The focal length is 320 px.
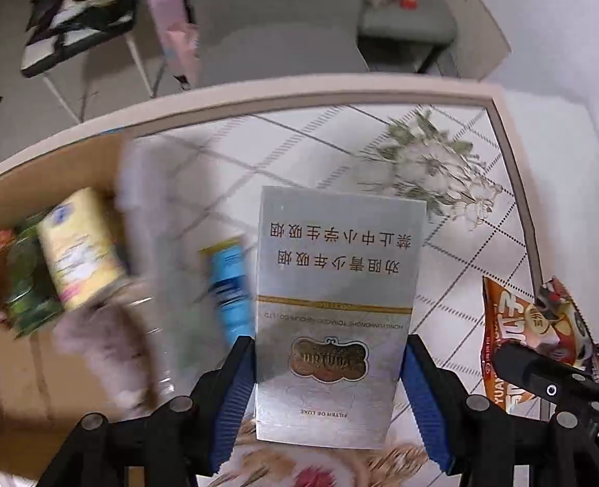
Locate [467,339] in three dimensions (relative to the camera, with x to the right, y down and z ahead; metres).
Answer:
(0.186, 0.107, 0.307)

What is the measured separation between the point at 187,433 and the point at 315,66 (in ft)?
2.492

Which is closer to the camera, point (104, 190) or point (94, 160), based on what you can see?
point (94, 160)

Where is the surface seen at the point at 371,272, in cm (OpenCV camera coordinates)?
(2.3, 0.9, 10.1)

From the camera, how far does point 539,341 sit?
121 mm

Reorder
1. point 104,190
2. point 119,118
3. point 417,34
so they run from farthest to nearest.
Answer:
1. point 417,34
2. point 119,118
3. point 104,190

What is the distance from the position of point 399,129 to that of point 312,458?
372 mm

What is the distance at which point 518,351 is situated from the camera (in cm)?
12.0

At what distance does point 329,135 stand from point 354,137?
2.8 centimetres

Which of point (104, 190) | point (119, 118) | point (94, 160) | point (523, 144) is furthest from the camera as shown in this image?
point (523, 144)

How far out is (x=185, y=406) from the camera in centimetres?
7.1

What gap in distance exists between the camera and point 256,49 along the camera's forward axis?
0.653 meters

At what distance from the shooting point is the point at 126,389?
222 millimetres

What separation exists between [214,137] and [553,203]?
17.98 inches

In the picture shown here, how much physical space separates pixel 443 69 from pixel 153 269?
3.601 feet

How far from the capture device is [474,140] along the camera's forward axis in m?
0.346

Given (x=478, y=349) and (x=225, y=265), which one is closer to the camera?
(x=225, y=265)

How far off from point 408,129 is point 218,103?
21.6 centimetres

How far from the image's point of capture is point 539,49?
1.622ft

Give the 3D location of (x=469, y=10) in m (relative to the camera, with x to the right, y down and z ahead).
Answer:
(0.495, -0.727, 0.672)

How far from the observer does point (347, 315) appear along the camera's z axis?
0.103 metres

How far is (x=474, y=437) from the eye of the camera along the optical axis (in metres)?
0.058
